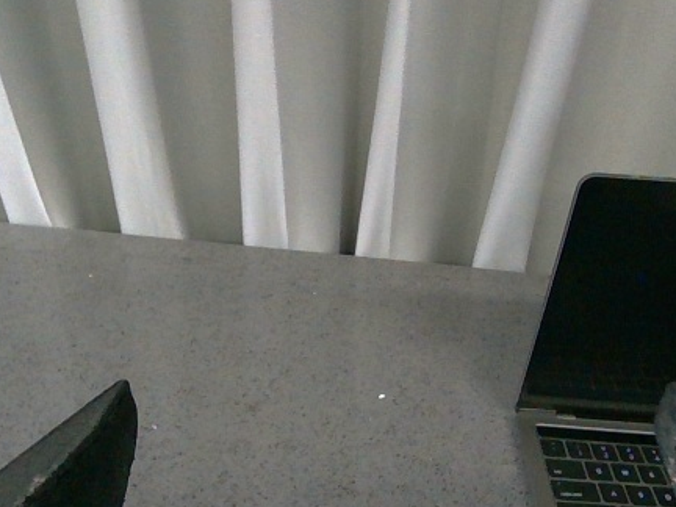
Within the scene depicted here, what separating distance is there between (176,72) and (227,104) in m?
0.058

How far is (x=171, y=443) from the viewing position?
44.4cm

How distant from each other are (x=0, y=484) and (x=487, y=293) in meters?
0.599

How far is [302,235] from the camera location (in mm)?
680

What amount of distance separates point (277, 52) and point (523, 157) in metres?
0.249

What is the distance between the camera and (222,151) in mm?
671

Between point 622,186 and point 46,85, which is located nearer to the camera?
point 622,186

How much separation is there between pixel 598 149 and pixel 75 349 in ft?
1.722

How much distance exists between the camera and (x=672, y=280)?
1.356 ft

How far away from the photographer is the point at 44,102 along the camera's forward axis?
65.6cm

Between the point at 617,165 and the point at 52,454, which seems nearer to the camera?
the point at 52,454

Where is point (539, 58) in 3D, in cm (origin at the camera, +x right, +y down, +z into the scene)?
(17.4, -16.8, 54.4)

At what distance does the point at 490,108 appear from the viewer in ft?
2.025

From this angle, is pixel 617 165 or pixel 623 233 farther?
pixel 617 165

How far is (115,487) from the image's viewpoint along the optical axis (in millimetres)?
88

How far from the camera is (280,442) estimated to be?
0.451 m

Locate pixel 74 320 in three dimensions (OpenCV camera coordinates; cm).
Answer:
(-24.4, 6.2, 57.1)

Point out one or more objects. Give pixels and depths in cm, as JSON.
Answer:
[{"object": "pale pleated curtain", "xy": [304, 63], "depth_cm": 57.5}]
